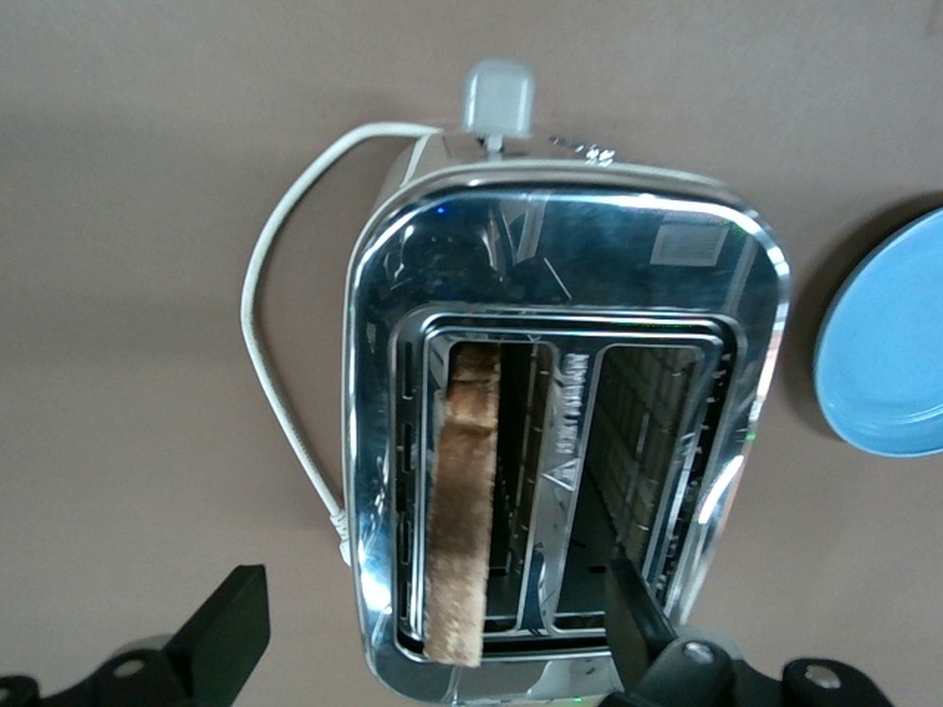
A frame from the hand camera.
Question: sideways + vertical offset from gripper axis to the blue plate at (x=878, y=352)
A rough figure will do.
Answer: Right: 304mm; up: 45mm.

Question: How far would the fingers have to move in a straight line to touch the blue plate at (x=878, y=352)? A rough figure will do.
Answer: 399mm.

